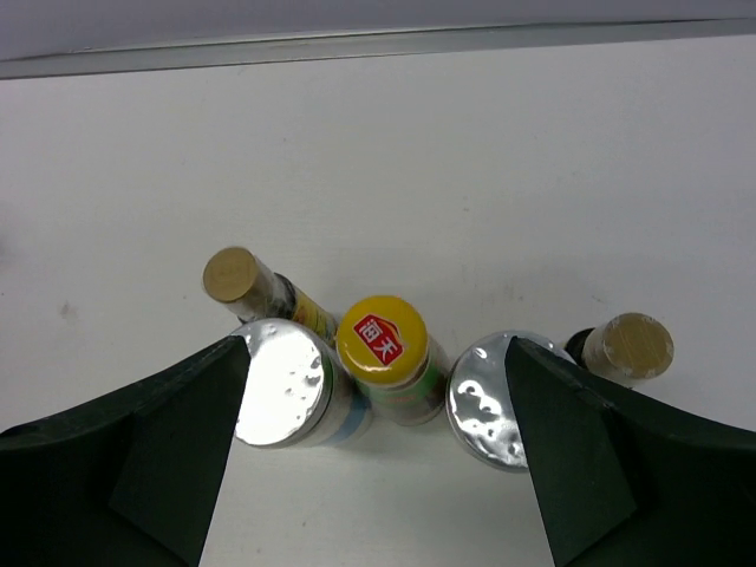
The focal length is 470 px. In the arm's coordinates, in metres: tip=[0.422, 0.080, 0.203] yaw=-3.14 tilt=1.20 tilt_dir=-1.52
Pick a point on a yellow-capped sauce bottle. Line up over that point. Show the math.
Yellow-capped sauce bottle: at (397, 365)
Going straight down, the gripper lands at: (379, 355)
Offset right in the image ≈ 0.006 m
Offset up in the image ≈ -0.004 m
Image right, in the arm's axes = (cos(yaw), sin(yaw)) = (cos(-3.14), sin(-3.14)) = (-1.000, -0.002)
Image up, in the arm's axes = (-sin(yaw), cos(yaw)) = (0.002, -1.000)
Move = offset right * image right + offset up * image up = 0.006 * (-1.000, -0.002) + (-0.004) * (0.002, -1.000) = (-0.006, 0.004) m
Target = tip + move = (0.422, 0.080) + (-0.006, 0.004) = (0.416, 0.084) m
Distance to move = sqrt((-0.006)^2 + 0.004^2) = 0.007 m
Lined up before the move (within 0.02 m)? 0.007 < 0.02, so yes
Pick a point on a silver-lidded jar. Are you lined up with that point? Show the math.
Silver-lidded jar: at (302, 402)
Going straight down, the gripper lands at: (379, 355)
Offset right in the image ≈ -0.039 m
Offset up in the image ≈ -0.012 m
Image right, in the arm's axes = (cos(yaw), sin(yaw)) = (cos(-3.14), sin(-3.14)) = (-1.000, -0.002)
Image up, in the arm's axes = (-sin(yaw), cos(yaw)) = (0.002, -1.000)
Move = offset right * image right + offset up * image up = -0.039 * (-1.000, -0.002) + (-0.012) * (0.002, -1.000) = (0.039, 0.012) m
Target = tip + move = (0.422, 0.080) + (0.039, 0.012) = (0.461, 0.092) m
Distance to move = sqrt(0.039^2 + 0.012^2) = 0.041 m
Lined up (within 0.02 m)? 0.041 >= 0.02, so no
